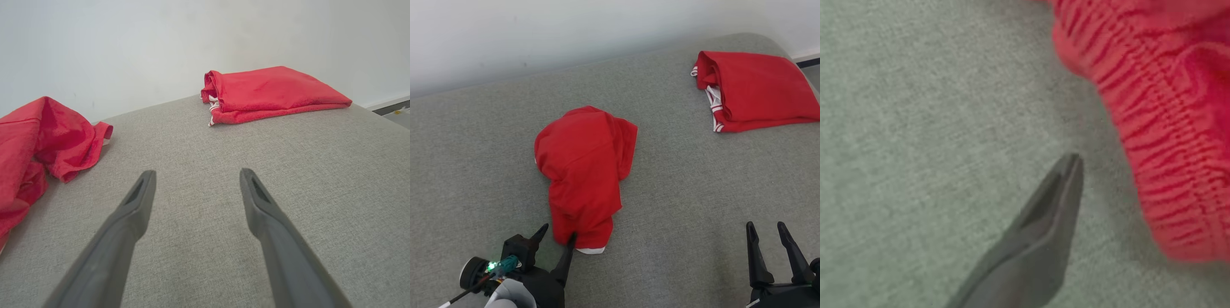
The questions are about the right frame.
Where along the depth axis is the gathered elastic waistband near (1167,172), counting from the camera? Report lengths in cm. 9.6
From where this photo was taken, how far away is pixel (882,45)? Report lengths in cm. 15.7
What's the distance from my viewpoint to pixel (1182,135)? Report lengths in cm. 9.3
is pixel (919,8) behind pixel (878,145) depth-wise Yes
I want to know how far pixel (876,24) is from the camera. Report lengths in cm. 16.4
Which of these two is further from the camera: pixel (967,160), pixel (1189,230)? pixel (967,160)
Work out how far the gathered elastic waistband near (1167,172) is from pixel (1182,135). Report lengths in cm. 0.9
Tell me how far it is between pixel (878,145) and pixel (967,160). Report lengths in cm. 2.3
